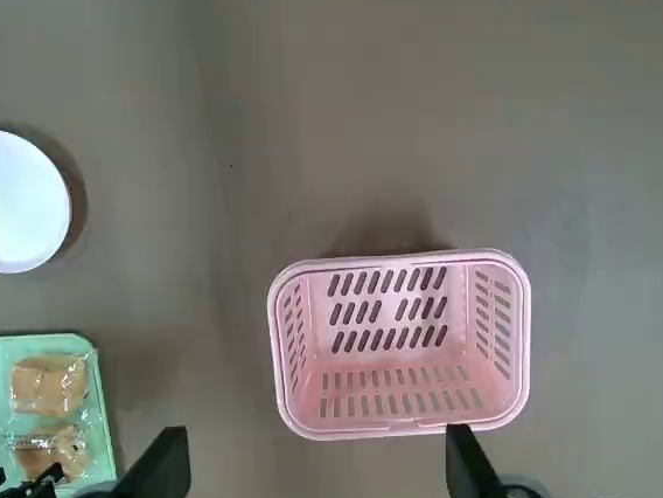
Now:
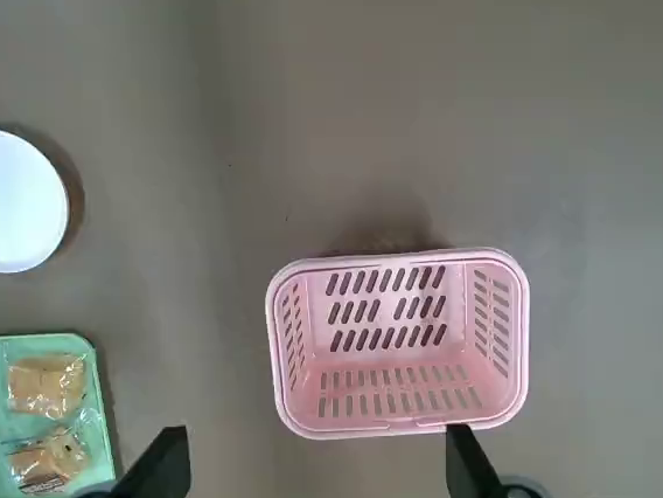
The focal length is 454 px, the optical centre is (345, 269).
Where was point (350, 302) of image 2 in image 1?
[352, 303]
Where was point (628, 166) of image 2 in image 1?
[629, 167]
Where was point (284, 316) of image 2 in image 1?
[286, 317]
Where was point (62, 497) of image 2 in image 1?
[64, 496]
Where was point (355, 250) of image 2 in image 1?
[356, 251]
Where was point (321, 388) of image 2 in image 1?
[323, 389]
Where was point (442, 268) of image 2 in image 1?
[444, 269]
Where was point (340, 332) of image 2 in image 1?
[341, 333]
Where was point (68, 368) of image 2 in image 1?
[70, 369]
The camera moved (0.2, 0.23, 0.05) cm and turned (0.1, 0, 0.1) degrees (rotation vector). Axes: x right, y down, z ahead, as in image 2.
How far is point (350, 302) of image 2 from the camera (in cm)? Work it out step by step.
Match in image 1: (352, 303)
Lens distortion: small
Without the rotation = (352, 303) rotated by (-0.1, 0, -0.1) degrees = (352, 304)
Disparity in x = 352 - 350 = 2 px, too small to triangulate
Estimated depth ≈ 61.5 cm
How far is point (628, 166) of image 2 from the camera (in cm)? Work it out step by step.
Match in image 1: (629, 167)
Lens distortion: small
Without the rotation = (629, 167) rotated by (-0.1, 0, -0.1) degrees = (629, 167)
Disparity in x = 629 - 628 = 1 px, too small to triangulate
Estimated depth ≈ 57.8 cm
